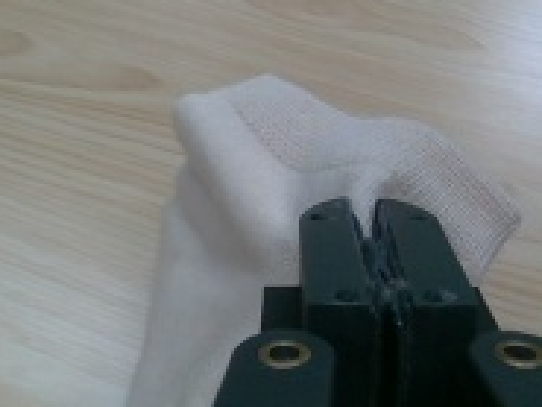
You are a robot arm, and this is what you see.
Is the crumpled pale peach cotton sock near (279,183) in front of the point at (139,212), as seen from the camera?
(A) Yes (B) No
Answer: (A)
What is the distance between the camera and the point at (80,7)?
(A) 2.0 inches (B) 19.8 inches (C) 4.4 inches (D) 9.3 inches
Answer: (D)
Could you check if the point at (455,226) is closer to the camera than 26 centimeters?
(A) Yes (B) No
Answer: (A)
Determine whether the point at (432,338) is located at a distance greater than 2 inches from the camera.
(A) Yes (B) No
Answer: (A)
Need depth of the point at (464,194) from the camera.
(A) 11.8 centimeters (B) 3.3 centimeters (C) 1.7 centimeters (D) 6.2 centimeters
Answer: (A)
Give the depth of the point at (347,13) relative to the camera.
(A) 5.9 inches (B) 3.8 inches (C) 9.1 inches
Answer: (C)
